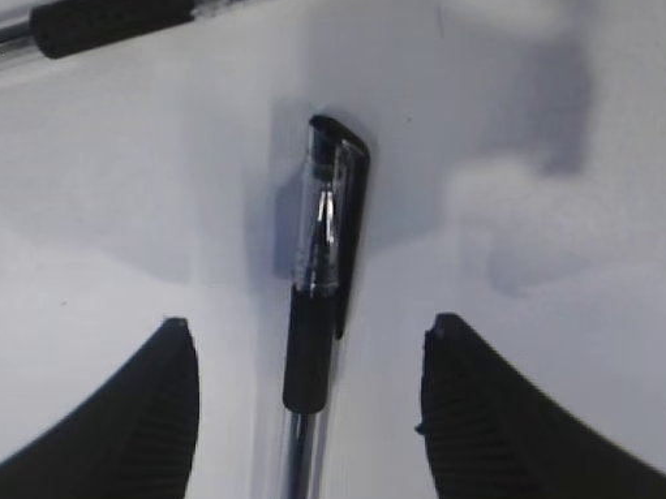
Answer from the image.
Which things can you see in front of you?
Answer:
I can see two pens with black grips on a white surface, along with my two dark gripper fingers.
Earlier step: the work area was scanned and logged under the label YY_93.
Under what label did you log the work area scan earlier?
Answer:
The work area scan was logged under the label YY_93.
What's the distance to the spot at <518, 218> from the camera position?
Answer:
137 millimetres
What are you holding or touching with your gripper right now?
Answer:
My gripper doesn't appear to be holding anything; its fingers are open.
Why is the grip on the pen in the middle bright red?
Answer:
It isn't red; it's black.
